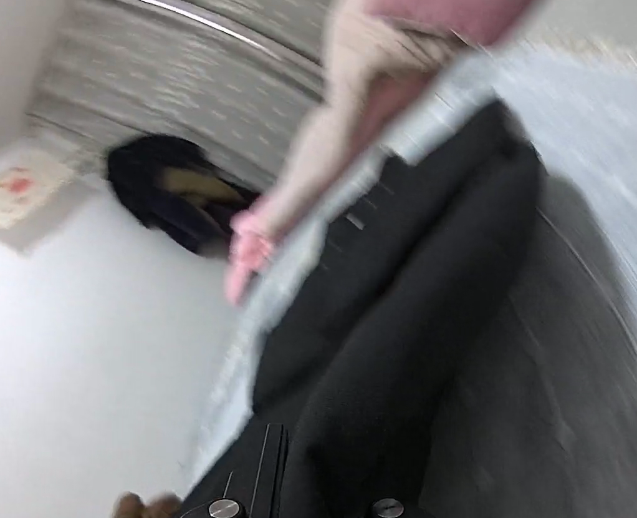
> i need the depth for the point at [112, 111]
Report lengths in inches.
86 in
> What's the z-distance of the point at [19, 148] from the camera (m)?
1.91 m
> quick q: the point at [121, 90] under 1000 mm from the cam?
no
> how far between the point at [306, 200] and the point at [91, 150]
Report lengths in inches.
85 in
